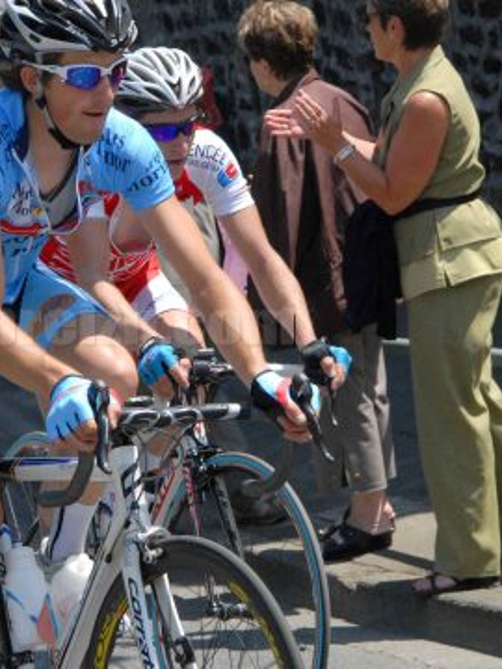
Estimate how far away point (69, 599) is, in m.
4.746
